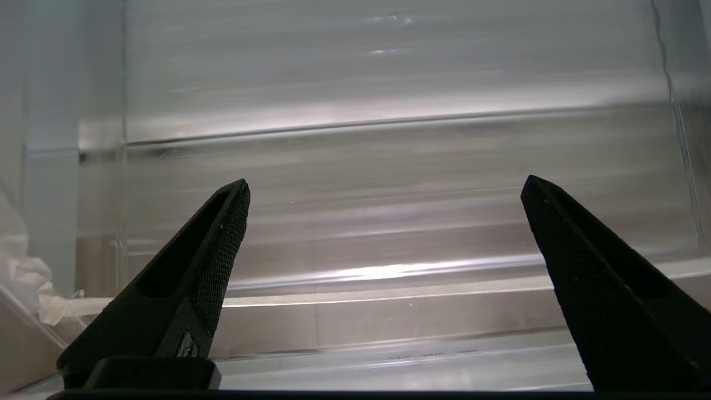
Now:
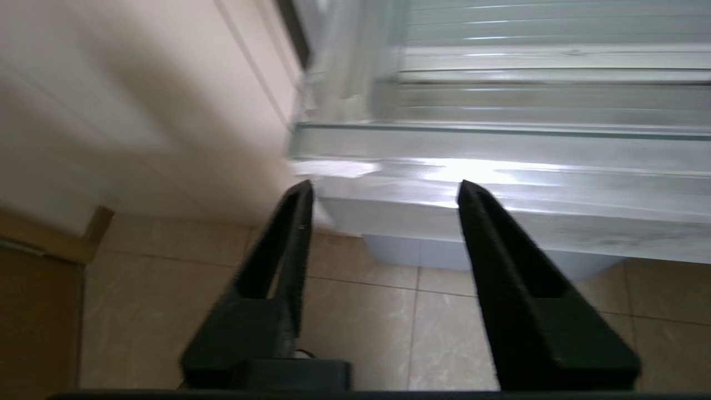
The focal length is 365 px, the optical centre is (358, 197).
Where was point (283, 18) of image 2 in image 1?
out of view
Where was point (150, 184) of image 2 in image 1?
out of view
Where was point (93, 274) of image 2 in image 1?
out of view
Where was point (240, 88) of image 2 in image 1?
out of view
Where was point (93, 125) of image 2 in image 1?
out of view
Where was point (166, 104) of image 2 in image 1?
out of view
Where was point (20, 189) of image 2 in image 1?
out of view
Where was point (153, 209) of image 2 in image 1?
out of view
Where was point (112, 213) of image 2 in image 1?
out of view
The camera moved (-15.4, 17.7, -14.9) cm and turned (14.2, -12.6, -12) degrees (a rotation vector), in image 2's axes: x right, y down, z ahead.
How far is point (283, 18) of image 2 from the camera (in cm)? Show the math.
Same point in image 1: out of view, so can't triangulate
Depth ≈ 44.7 cm
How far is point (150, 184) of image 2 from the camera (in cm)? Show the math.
Same point in image 1: out of view, so can't triangulate
Depth ≈ 106.6 cm
